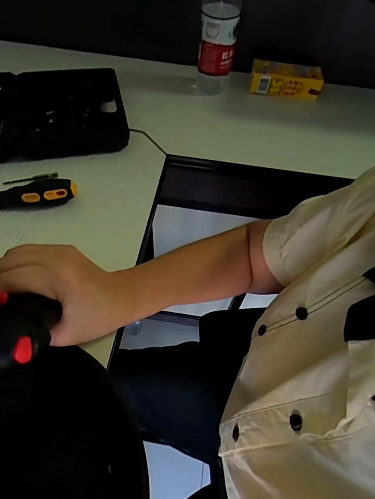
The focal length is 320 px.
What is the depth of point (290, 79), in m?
0.589
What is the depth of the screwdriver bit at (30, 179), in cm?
44.4
